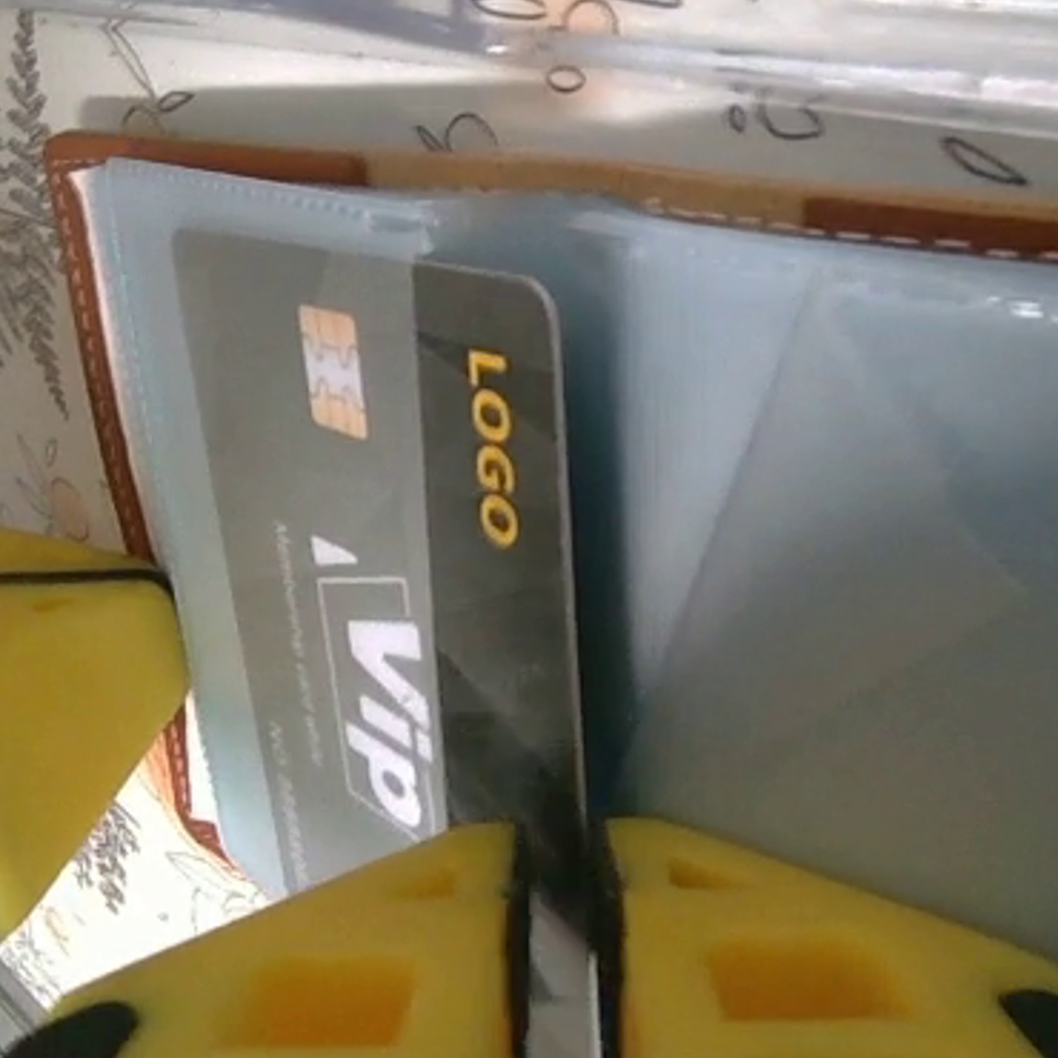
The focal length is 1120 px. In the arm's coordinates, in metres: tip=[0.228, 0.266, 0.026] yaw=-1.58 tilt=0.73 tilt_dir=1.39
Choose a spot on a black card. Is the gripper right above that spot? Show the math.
Black card: at (498, 590)
Where the gripper would land: (563, 870)
Error right in the picture ~ -0.006 m
Error up in the picture ~ 0.024 m
Picture right, in the arm's axes = (cos(yaw), sin(yaw)) = (cos(-1.58), sin(-1.58)) = (-0.009, -1.000)
Picture up, in the arm's axes = (-sin(yaw), cos(yaw)) = (1.000, -0.009)
Move = error right * picture right + error up * picture up = -0.006 * (-0.009, -1.000) + 0.024 * (1.000, -0.009) = (0.024, 0.006) m
Target = tip + move = (0.228, 0.266) + (0.024, 0.006) = (0.252, 0.272) m
Length of the move = sqrt(0.024**2 + 0.006**2) = 0.025 m
Lined up (within 0.02 m)? 0.025 >= 0.02, so no
